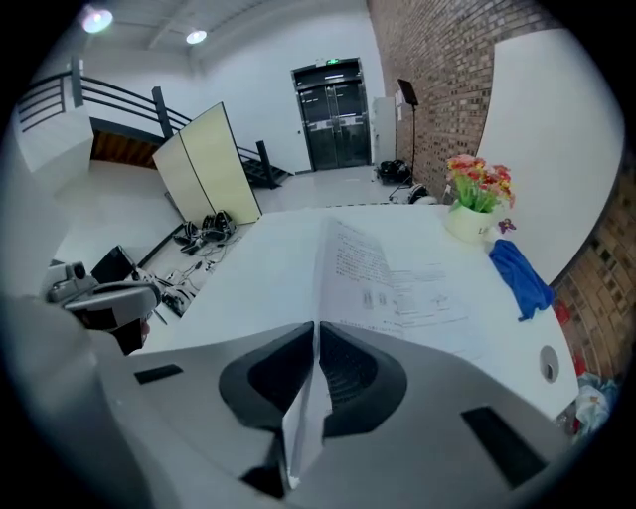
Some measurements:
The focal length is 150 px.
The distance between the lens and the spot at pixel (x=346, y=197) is 259.1 cm.
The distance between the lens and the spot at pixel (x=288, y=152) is 431.5 cm.
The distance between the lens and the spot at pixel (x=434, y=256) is 26.5 cm.
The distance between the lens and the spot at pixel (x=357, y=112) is 333.5 cm.
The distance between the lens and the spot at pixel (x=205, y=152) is 161.7 cm.
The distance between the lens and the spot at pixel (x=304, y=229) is 43.5 cm.
